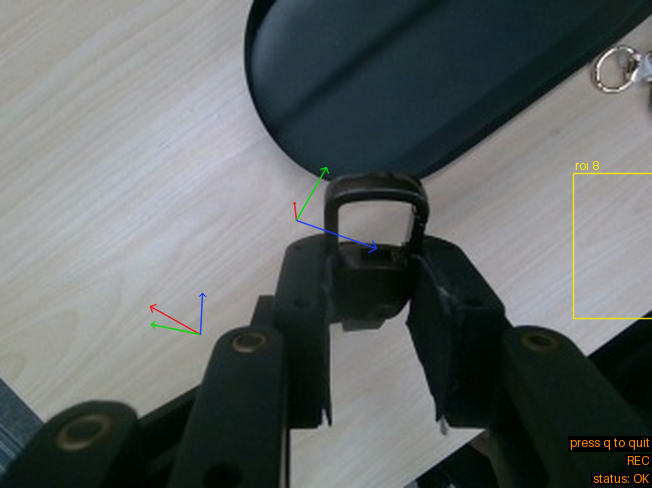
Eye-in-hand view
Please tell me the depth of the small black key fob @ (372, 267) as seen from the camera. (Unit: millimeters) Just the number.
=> 108
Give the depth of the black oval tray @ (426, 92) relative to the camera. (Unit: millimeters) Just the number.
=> 287
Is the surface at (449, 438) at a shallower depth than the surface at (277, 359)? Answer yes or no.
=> no
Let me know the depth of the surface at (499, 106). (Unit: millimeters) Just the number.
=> 291
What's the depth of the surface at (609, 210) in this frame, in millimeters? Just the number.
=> 307
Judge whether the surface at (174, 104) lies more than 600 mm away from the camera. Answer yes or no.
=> no
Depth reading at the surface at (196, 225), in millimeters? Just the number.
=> 295
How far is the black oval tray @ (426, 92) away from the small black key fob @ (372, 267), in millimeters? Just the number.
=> 215
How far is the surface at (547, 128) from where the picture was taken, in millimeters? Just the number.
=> 296
